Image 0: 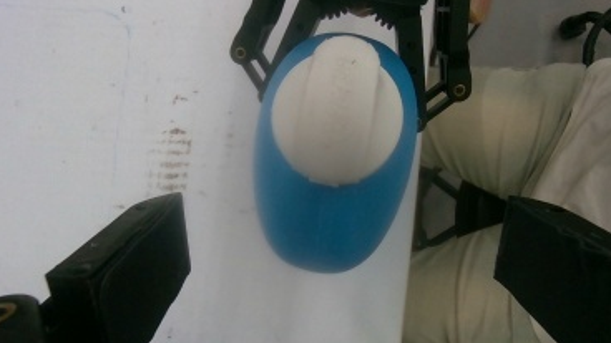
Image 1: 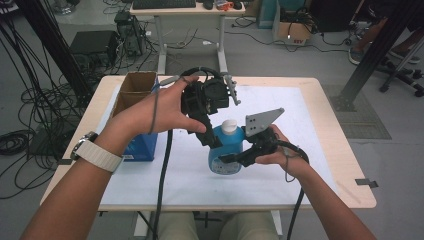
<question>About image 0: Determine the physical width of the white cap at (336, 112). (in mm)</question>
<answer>34</answer>
